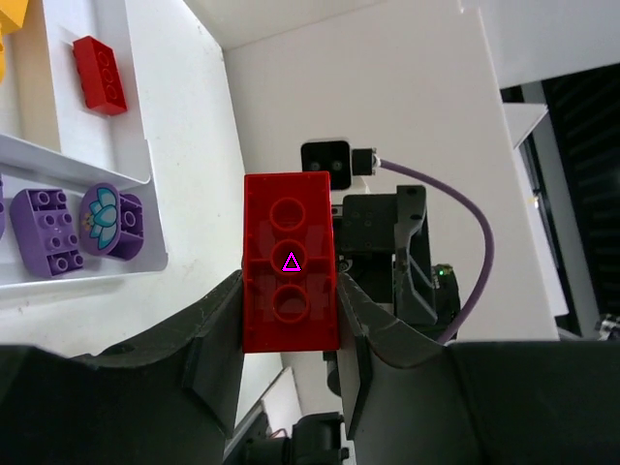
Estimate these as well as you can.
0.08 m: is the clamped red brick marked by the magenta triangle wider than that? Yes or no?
No.
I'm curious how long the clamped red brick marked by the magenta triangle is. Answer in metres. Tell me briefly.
Around 0.065 m, longest side.
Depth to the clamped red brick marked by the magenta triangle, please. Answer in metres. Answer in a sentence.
It's roughly 0.137 m from the lens.
